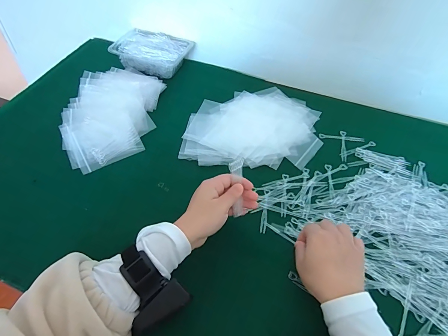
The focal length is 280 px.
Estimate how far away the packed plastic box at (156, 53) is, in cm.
69.1
